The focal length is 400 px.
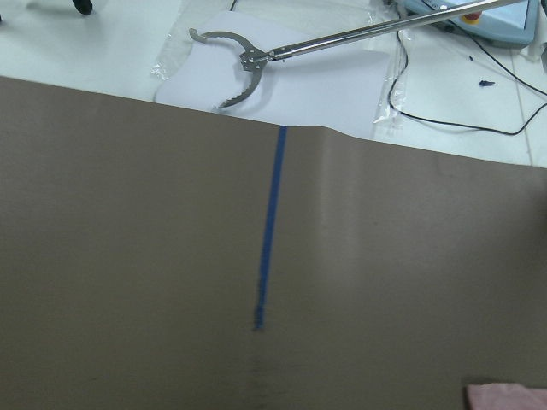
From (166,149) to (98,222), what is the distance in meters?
0.10

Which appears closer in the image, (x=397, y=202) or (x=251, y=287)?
(x=251, y=287)

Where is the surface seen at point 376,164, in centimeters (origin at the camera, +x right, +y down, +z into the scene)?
(11.1, -4.7, 43.1)

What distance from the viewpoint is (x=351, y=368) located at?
0.34 metres

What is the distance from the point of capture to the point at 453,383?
0.35m

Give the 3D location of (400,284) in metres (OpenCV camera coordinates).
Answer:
(0.121, 0.073, 0.380)

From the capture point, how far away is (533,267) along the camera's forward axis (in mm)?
405

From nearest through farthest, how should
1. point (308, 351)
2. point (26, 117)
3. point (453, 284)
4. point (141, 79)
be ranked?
point (308, 351) < point (453, 284) < point (26, 117) < point (141, 79)

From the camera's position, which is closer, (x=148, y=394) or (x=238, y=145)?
(x=148, y=394)

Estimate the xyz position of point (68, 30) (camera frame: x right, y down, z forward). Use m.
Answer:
(-0.306, -0.265, 0.591)

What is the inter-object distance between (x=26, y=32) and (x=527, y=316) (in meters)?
0.74

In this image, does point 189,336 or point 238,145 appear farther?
point 238,145

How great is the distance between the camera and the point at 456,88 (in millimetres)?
572

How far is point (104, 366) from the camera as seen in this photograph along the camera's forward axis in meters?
0.32

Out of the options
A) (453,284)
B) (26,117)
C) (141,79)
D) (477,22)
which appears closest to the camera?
(453,284)

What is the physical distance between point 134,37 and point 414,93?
1.372ft

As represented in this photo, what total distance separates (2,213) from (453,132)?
21.30 inches

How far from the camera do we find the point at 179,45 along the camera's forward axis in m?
0.59

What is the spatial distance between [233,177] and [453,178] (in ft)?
0.79

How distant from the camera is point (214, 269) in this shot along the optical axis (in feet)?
1.20

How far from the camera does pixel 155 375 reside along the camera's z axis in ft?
1.06

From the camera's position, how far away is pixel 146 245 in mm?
369

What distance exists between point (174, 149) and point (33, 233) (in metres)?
0.15
